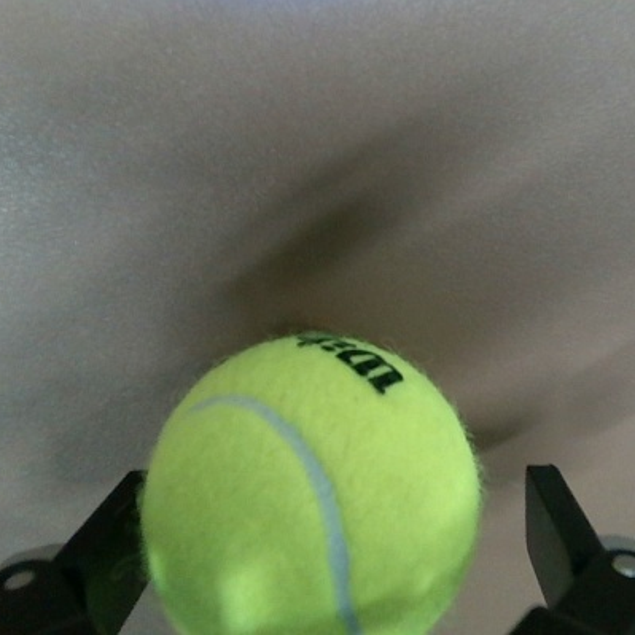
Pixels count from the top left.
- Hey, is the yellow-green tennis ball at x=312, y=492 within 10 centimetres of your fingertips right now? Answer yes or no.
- yes
